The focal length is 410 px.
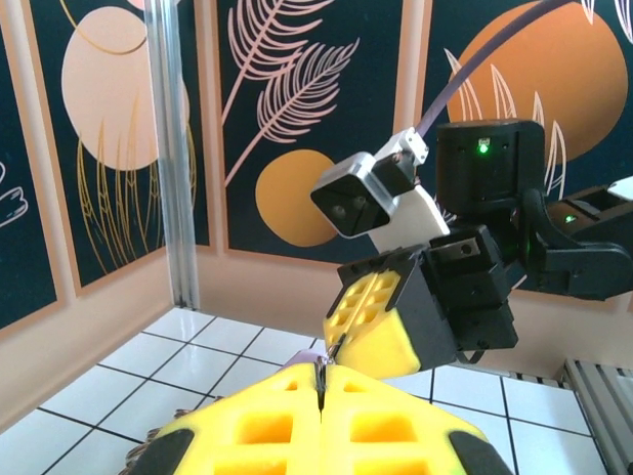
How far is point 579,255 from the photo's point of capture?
0.264 meters

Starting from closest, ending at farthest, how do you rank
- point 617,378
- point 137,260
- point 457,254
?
point 457,254 → point 617,378 → point 137,260

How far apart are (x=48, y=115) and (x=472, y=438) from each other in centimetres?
63.9

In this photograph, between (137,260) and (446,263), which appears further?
(137,260)

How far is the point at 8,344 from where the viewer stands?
1.698ft

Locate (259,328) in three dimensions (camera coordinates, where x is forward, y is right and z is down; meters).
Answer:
(0.736, -0.104, 0.165)

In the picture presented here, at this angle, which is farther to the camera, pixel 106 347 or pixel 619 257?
pixel 106 347

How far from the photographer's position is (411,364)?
0.642ft

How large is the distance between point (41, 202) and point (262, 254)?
37.9cm

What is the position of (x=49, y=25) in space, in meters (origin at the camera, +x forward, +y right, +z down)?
(0.521, -0.349, -0.278)

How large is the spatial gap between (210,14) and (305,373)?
0.743 metres

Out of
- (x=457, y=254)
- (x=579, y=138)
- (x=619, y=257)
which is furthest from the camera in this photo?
(x=579, y=138)

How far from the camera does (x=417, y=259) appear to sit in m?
0.227

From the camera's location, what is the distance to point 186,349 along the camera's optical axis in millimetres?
668

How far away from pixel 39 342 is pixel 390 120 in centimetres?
61.6

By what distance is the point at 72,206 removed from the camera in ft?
1.931

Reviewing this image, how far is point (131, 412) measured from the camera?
0.530 metres

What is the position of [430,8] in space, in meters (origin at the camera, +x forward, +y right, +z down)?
(0.584, 0.165, -0.331)

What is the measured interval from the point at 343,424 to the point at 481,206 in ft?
0.817

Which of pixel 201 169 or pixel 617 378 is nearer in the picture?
pixel 617 378

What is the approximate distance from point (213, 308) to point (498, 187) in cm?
71.4

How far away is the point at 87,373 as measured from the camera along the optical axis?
60.0cm

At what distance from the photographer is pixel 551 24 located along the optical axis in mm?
548
